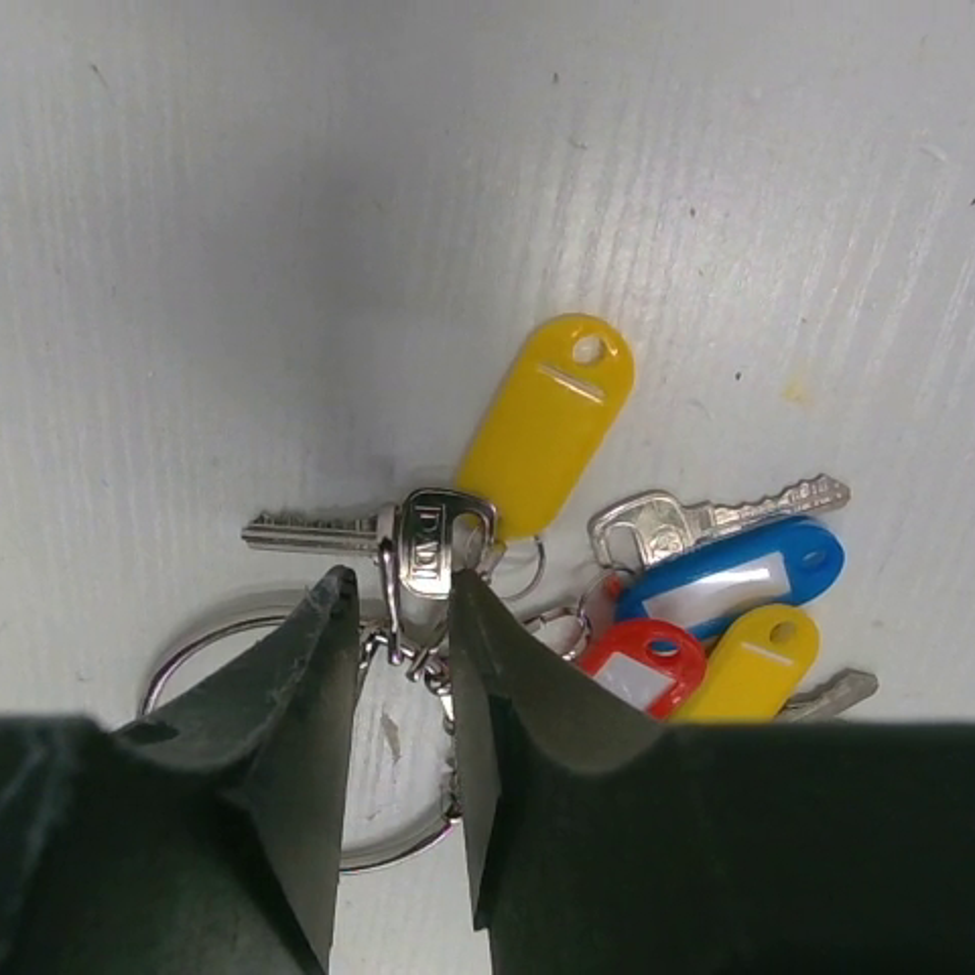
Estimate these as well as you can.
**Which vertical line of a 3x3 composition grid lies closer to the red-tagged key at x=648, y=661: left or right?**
right

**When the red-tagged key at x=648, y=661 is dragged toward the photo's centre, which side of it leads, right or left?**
left

